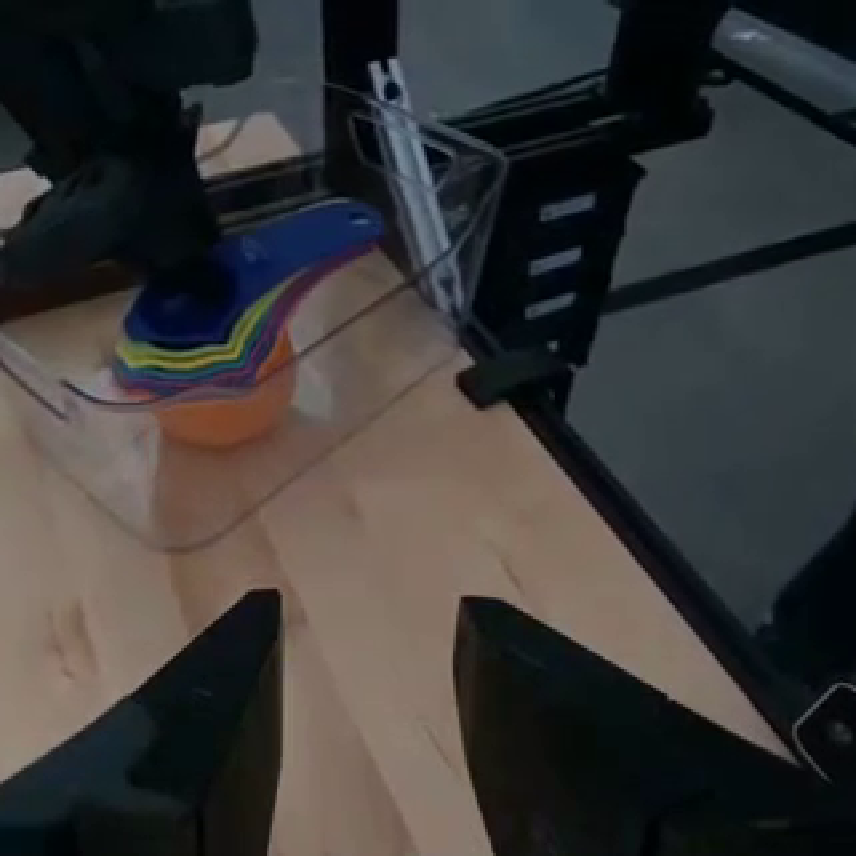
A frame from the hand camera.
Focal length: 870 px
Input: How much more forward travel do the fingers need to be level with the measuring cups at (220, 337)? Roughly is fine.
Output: 31 centimeters
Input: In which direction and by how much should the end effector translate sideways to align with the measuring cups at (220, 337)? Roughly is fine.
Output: 5 centimeters left
